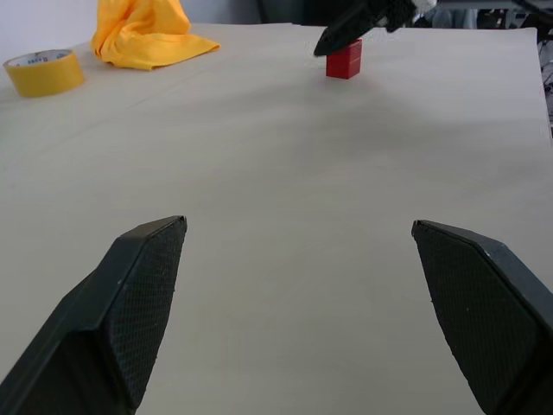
- Could you work out the distance between point column 315, row 86 and point column 138, row 326?
a) 19 cm
b) 40 cm
c) 84 cm
- b)
- Tell me the distance from the viewpoint to point column 315, row 86.
a) 21 cm
b) 42 cm
- b)
- Could you estimate how far point column 423, row 233 is from the camera?
a) 10 cm
b) 14 cm
- a)
- Estimate the real-world distance between point column 449, row 328 and point column 423, row 233. Use centimetres. Round it.
- 3 cm
- Need depth of point column 388, row 20 from the camera.
a) 78 cm
b) 36 cm
c) 7 cm
d) 16 cm
- b)
- camera to point column 138, row 326 distance pls
a) 11 cm
b) 7 cm
c) 18 cm
- b)
- Tell me the distance from the camera to point column 488, row 331.
a) 15 cm
b) 7 cm
- b)
- Checking: how far is point column 449, row 328 from my camera right now?
a) 8 cm
b) 4 cm
- a)
